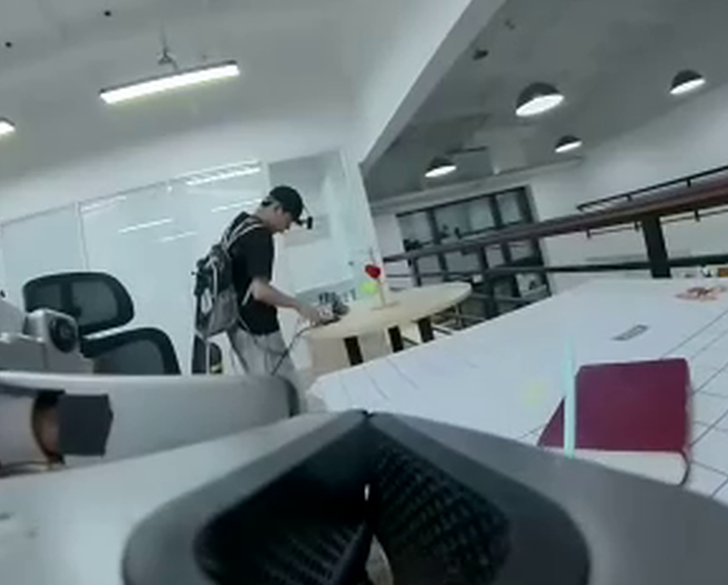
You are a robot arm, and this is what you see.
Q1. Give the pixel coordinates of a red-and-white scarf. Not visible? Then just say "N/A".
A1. N/A

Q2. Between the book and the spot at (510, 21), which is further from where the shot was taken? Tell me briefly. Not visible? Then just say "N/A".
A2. The spot at (510, 21), it's more distant.

